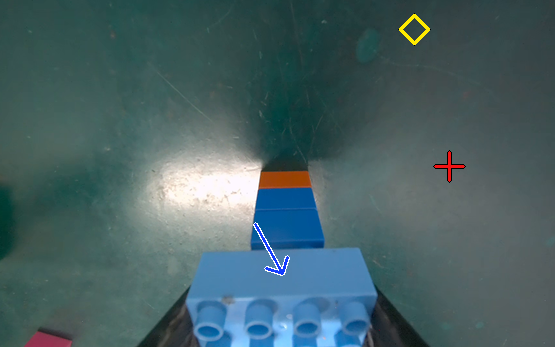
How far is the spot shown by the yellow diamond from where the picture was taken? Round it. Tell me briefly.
Looks like 12 centimetres.
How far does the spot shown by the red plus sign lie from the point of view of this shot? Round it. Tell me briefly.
Depth: 15 centimetres.
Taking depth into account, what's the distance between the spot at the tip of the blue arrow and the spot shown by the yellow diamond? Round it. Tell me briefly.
Around 13 centimetres, point to point.
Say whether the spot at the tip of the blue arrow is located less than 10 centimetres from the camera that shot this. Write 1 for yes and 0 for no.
1
